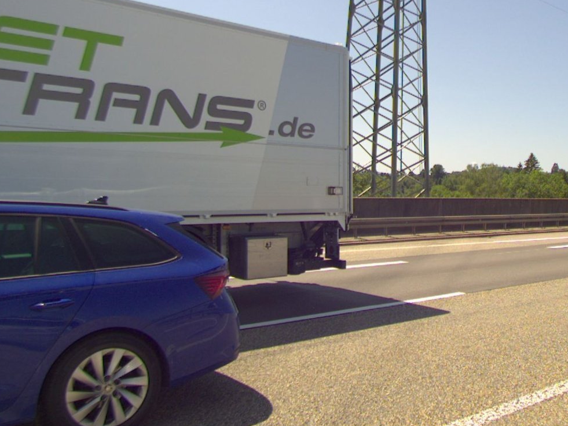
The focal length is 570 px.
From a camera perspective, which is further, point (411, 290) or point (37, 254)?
point (411, 290)

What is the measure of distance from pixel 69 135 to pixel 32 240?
10.1 ft

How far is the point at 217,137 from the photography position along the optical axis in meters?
7.46

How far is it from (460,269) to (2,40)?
870 centimetres

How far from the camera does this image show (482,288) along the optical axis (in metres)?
9.07

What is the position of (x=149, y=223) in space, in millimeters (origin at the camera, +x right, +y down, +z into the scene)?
(-901, 70, 4180)

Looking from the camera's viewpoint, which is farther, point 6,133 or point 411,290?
point 411,290

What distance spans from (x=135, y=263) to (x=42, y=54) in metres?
3.48

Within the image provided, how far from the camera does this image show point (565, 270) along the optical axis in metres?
11.1

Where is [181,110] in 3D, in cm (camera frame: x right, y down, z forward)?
(-120, -119, 721)

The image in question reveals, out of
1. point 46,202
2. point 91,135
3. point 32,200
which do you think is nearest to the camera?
point 46,202

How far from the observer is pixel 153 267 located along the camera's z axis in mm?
4041

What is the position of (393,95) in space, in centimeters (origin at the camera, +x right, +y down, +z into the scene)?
(933, -965, 4789)

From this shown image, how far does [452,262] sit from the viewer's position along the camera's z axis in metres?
12.9

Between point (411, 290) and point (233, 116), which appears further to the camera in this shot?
point (411, 290)

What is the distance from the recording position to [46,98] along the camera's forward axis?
6.49 m

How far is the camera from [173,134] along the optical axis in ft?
23.5

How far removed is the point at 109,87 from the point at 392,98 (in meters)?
43.5

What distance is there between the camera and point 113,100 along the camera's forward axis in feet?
22.4

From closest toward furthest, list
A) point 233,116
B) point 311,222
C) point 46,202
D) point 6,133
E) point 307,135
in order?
1. point 46,202
2. point 6,133
3. point 233,116
4. point 307,135
5. point 311,222

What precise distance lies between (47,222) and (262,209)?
4164 mm

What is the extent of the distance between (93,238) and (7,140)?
2.95 metres

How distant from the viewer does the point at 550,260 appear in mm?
12780
